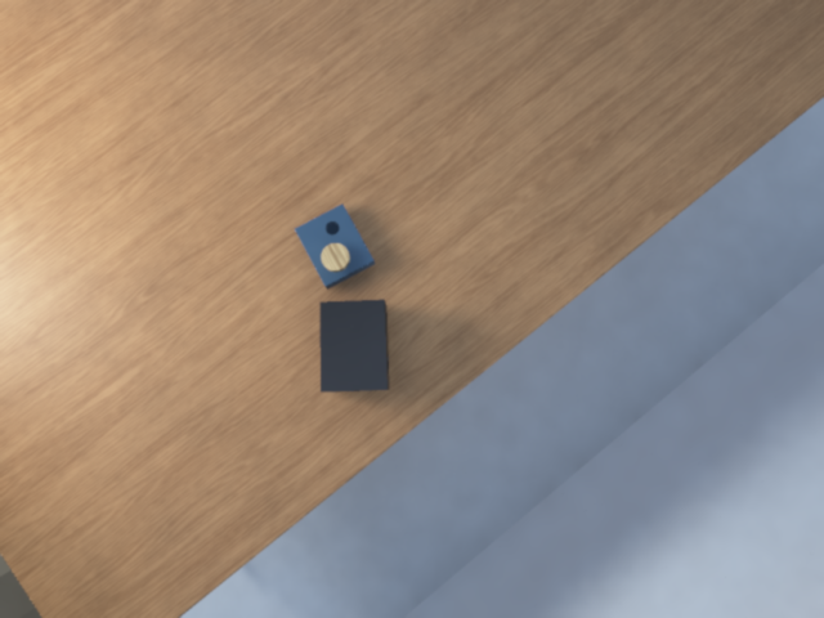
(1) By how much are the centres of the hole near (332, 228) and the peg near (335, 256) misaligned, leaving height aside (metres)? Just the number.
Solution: 0.03
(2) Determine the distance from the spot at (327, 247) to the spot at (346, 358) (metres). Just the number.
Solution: 0.12
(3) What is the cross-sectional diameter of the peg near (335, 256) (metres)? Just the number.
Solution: 0.03
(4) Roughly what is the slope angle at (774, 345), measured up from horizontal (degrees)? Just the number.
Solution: 90
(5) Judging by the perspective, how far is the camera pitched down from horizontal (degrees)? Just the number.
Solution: 82
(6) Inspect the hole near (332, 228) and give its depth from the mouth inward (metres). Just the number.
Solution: 0.01
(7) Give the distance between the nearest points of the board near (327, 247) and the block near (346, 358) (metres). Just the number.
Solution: 0.02
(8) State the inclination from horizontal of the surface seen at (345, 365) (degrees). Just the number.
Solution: 0
